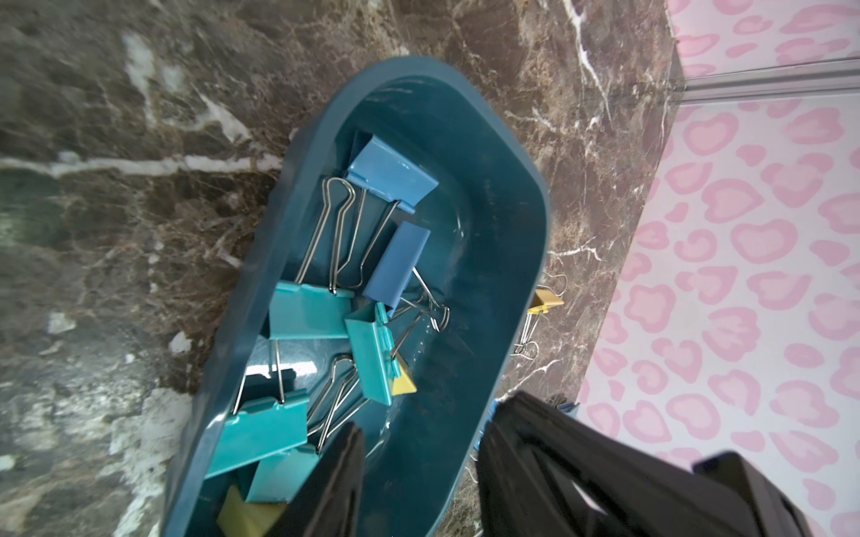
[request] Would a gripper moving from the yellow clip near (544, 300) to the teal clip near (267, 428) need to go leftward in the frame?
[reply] yes
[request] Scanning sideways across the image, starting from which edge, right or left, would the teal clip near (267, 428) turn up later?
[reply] right
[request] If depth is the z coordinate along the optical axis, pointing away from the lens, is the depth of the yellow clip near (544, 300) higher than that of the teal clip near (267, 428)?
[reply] yes
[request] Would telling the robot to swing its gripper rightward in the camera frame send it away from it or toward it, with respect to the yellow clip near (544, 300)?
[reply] toward it
